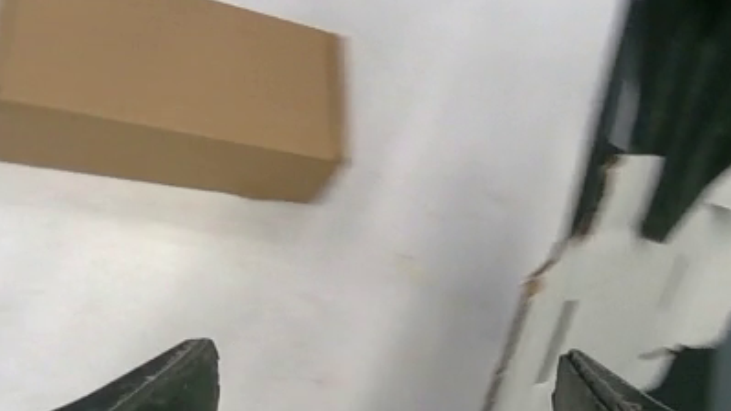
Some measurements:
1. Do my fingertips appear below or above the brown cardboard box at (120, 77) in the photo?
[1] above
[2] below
2
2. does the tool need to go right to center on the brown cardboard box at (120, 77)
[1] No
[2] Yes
1
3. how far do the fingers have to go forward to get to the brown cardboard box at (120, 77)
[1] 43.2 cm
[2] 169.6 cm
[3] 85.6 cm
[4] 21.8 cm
4
